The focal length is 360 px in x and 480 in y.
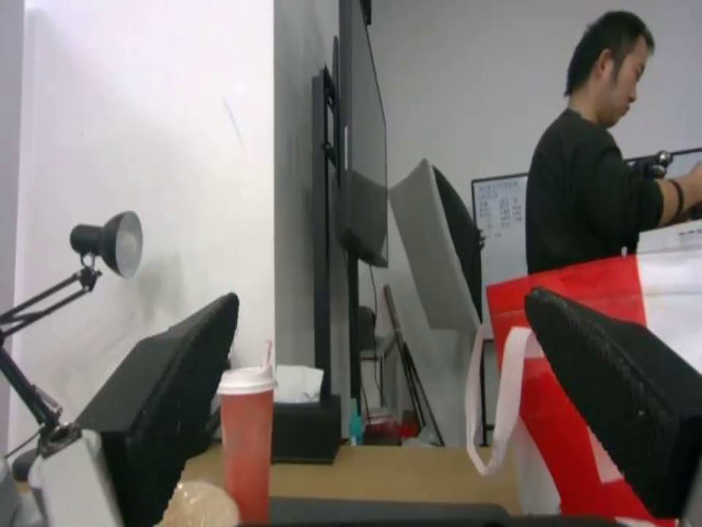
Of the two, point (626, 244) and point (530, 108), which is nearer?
point (626, 244)

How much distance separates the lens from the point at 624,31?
3.879ft

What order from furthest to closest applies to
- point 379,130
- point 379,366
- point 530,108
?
1. point 530,108
2. point 379,366
3. point 379,130

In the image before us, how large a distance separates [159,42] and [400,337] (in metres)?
2.31

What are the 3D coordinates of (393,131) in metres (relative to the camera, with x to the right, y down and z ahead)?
(0.376, -0.949, 3.320)

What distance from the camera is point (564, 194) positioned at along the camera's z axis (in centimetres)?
112.9

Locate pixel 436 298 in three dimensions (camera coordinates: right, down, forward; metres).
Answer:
(0.484, 0.138, 2.066)

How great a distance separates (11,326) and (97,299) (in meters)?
0.23

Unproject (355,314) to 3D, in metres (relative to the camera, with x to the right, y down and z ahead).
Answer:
(0.010, 0.158, 1.571)

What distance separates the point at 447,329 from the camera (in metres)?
2.13

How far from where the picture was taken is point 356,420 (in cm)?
119.7

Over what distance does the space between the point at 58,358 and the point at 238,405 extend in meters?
0.93

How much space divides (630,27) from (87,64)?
1764 millimetres

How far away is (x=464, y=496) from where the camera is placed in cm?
63.3

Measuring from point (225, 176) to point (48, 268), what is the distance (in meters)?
0.62

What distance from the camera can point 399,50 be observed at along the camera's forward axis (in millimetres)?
3368

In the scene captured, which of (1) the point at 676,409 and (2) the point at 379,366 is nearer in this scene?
(1) the point at 676,409

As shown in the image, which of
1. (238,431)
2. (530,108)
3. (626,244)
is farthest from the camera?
(530,108)

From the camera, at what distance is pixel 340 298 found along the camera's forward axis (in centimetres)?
150.7

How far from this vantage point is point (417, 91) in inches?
129.99

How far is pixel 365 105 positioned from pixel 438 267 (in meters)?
0.95

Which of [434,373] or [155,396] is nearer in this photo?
[155,396]

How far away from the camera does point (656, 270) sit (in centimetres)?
28.9
